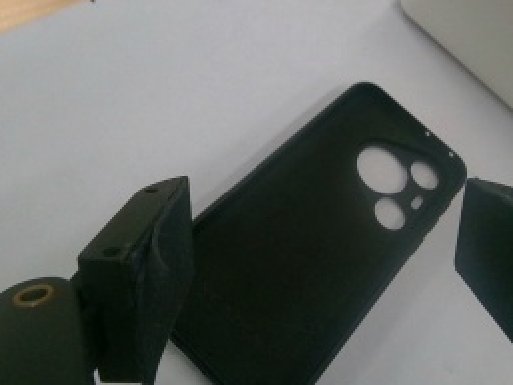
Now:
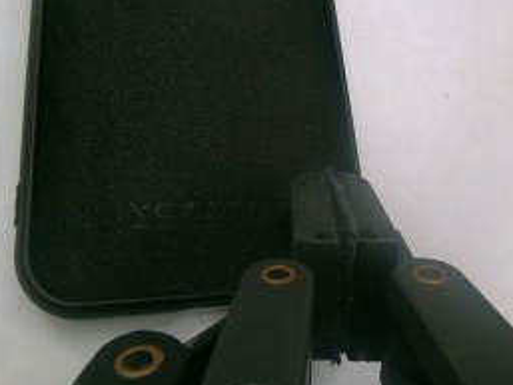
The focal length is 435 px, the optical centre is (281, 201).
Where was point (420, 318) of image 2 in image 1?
on the gripper
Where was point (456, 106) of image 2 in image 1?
out of view
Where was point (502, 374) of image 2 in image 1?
on the gripper
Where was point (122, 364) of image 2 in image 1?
on the gripper
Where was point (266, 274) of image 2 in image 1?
on the gripper
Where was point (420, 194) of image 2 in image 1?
out of view
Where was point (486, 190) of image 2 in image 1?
out of view
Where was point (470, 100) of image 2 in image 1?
out of view
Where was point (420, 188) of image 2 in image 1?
out of view
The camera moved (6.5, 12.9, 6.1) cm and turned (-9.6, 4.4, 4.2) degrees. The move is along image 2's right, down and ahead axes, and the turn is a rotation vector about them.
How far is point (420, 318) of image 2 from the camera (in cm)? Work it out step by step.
Same point in image 1: it moves with the camera, so can't triangulate
Estimated depth ≈ 6.1 cm
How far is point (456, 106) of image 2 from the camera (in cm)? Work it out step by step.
Same point in image 1: out of view, so can't triangulate
Estimated depth ≈ 14.7 cm
